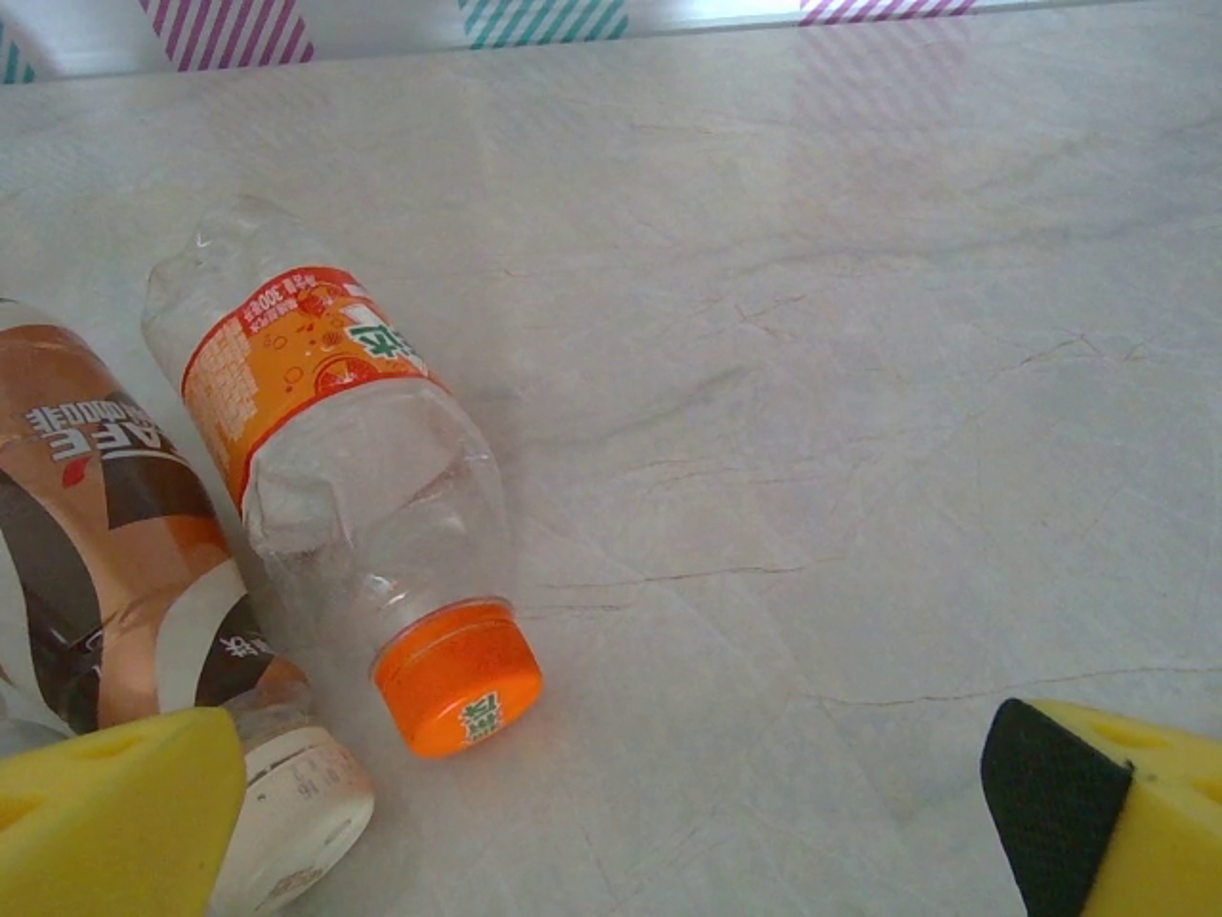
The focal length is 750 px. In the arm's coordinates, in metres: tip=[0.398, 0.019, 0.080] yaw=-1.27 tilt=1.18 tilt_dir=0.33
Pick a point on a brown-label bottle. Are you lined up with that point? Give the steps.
Brown-label bottle: at (115, 554)
Where the gripper would land if lowered vertically: (643, 874)
Offset right in the picture: about -0.098 m
Offset up in the picture: about 0.047 m
Picture right, in the arm's axes = (cos(yaw), sin(yaw)) = (cos(-1.27), sin(-1.27)) = (0.296, -0.955)
Picture up, in the arm's axes = (-sin(yaw), cos(yaw)) = (0.955, 0.296)
Move = offset right * picture right + offset up * picture up = -0.098 * (0.296, -0.955) + 0.047 * (0.955, 0.296) = (0.016, 0.108) m
New position = tip + move = (0.398, 0.019) + (0.016, 0.108) = (0.414, 0.127) m
Distance to move = sqrt(0.016^2 + 0.108^2) = 0.109 m
Lined up (within 0.02 m)? 0.109 >= 0.02, so no
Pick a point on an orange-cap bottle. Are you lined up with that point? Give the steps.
Orange-cap bottle: at (354, 459)
Where the gripper would land if lowered vertically: (643, 874)
Offset right in the picture: about -0.057 m
Offset up in the picture: about 0.072 m
Picture right, in the arm's axes = (cos(yaw), sin(yaw)) = (cos(-1.27), sin(-1.27)) = (0.296, -0.955)
Picture up, in the arm's axes = (-sin(yaw), cos(yaw)) = (0.955, 0.296)
Move = offset right * picture right + offset up * picture up = -0.057 * (0.296, -0.955) + 0.072 * (0.955, 0.296) = (0.052, 0.076) m
New position = tip + move = (0.398, 0.019) + (0.052, 0.076) = (0.450, 0.095) m
Distance to move = sqrt(0.052^2 + 0.076^2) = 0.092 m
Lined up (within 0.02 m)? 0.092 >= 0.02, so no
